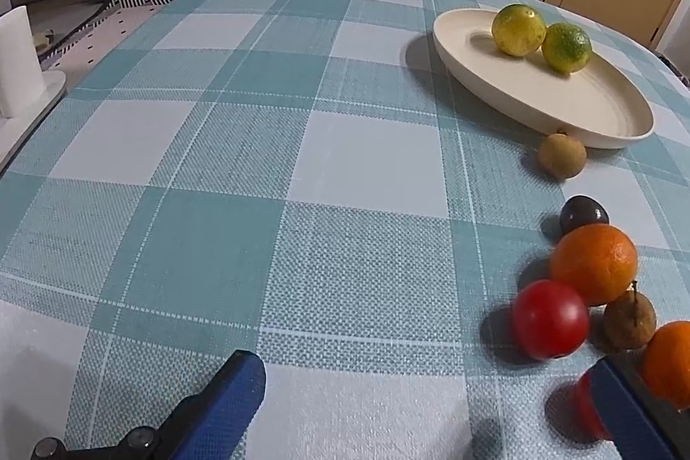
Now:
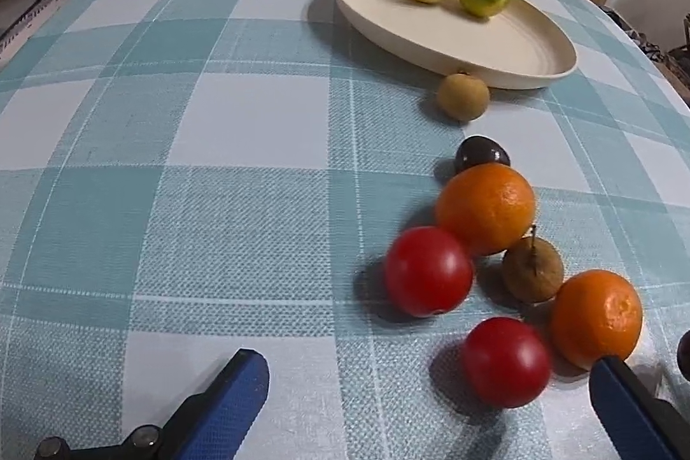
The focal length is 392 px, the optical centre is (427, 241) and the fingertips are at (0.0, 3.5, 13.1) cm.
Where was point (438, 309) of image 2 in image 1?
[559, 354]
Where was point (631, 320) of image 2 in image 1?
out of view
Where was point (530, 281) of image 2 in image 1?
[629, 331]
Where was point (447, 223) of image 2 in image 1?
[567, 278]
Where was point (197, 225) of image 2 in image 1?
[327, 263]
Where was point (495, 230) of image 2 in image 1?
[609, 286]
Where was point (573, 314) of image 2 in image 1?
[666, 360]
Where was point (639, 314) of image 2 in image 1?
out of view
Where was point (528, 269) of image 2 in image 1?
[629, 320]
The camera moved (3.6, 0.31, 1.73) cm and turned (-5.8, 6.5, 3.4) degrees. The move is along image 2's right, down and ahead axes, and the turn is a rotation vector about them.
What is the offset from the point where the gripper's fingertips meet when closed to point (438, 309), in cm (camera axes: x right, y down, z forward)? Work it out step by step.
Same point in image 1: (559, 354)
Lens distortion: too large to triangulate
Depth by eye ≈ 14.5 cm
Right of the camera = (x - centre x) * depth / focal length = (438 - 427) * 14.5 / 392 = 0.4 cm
Down from the camera = (y - centre y) * depth / focal length = (309 - 241) * 14.5 / 392 = 2.5 cm
Offset = (right, down, depth) - fingertips = (0.4, 2.5, 14.5) - (0.0, 3.5, 13.1) = (0.4, -1.0, 1.4) cm
If I closed now, would that point be between the fingertips? no
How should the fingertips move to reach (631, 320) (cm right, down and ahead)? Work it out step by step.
Same point in image 1: out of view, so can't triangulate
Depth by eye ≈ 14.9 cm
Right of the camera ≈ 8.7 cm
Down from the camera ≈ 3.4 cm
Offset = (right, down, depth) - fingertips = (8.7, 3.4, 14.9) - (0.0, 3.5, 13.1) = (8.7, -0.1, 1.8) cm
If I closed now, would that point be between the fingertips? no
